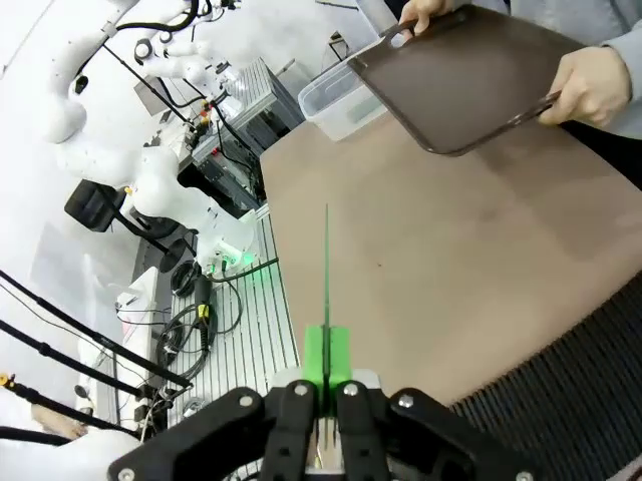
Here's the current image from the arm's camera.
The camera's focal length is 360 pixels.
### Tell me the distance from the camera to the spot at 446,230. Roughly is fine.
54 centimeters or so.

### Could you estimate how far the spot at 213,245 is from the camera? Roughly is fine.
Close to 101 centimeters.

### What is the depth value of the spot at 118,242? Roughly is fine.
About 319 centimeters.

### camera to the spot at 527,413 distance pls
Roughly is fine.
32 centimeters, roughly.

### depth from camera for the spot at 188,340
Roughly is fine.
I'd estimate 100 centimeters.

### Please identify which of the spot at 341,357 and the spot at 440,40 is nearest the camera.
The spot at 341,357 is the nearer one.

